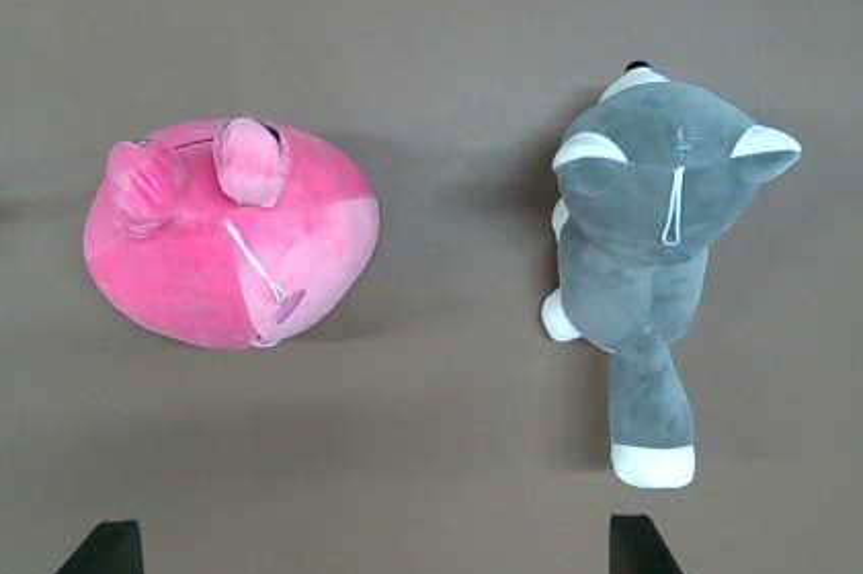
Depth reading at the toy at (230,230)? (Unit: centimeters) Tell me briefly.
Depth: 45.5 cm.
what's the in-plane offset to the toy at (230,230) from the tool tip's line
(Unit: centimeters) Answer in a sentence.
Slide 10.0 cm to the left and 3.3 cm up.
